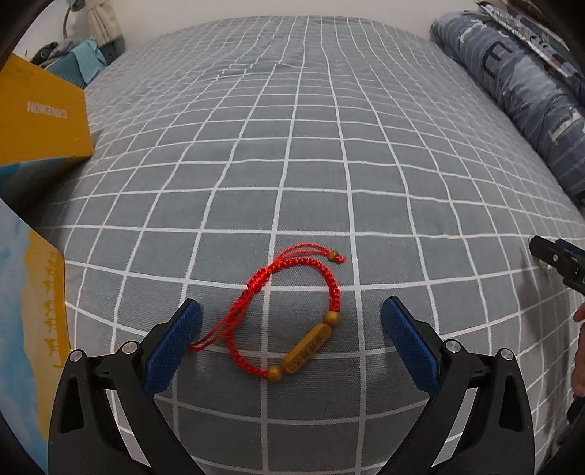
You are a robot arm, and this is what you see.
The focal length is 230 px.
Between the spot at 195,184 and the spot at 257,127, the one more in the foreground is the spot at 195,184.
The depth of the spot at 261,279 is 0.123 meters.
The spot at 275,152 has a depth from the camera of 0.188 meters.
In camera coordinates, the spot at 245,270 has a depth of 0.129 meters.
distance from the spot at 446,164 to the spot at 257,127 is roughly 0.207 meters
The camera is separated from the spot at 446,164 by 0.190 meters.
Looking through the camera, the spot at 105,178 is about 0.178 meters away.
